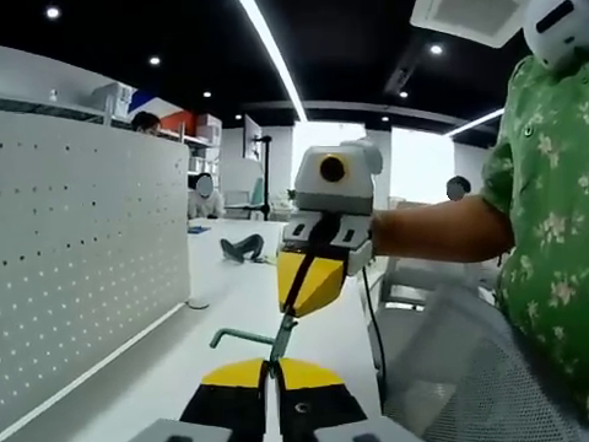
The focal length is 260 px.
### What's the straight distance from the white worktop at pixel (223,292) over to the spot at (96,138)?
About 49.8 cm.

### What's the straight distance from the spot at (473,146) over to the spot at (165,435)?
About 681.3 cm.

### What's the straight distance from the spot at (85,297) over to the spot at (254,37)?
About 347.1 cm.

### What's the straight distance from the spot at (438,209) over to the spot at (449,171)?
About 589.2 cm.

